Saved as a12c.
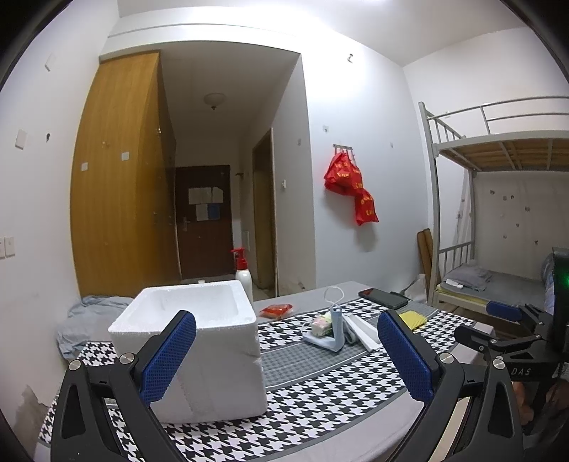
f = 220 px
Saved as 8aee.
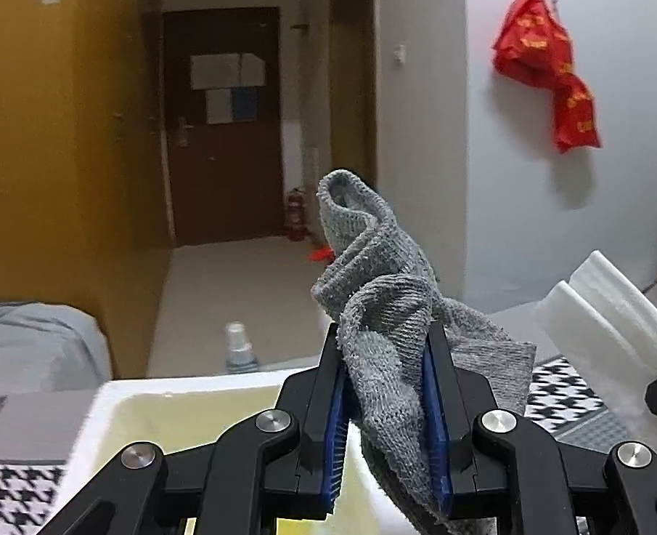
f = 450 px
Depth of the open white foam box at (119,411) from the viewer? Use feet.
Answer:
0.9 feet
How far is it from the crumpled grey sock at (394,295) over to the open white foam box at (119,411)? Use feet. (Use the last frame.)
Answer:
0.8 feet
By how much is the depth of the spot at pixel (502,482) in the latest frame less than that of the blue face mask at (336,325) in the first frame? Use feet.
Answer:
1.0 feet
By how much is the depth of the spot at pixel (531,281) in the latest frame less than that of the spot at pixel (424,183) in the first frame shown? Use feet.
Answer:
1.6 feet
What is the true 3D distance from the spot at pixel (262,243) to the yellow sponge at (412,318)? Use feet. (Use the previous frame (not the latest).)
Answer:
8.7 feet
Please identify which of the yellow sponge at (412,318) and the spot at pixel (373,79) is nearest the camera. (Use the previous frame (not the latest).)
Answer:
the yellow sponge at (412,318)
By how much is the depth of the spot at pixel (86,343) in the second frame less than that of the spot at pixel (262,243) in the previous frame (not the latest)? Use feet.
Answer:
5.9 feet
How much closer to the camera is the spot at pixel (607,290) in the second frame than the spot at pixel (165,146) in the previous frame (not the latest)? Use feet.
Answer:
6.7 feet
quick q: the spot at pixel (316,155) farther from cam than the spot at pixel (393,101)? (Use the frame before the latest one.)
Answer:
no
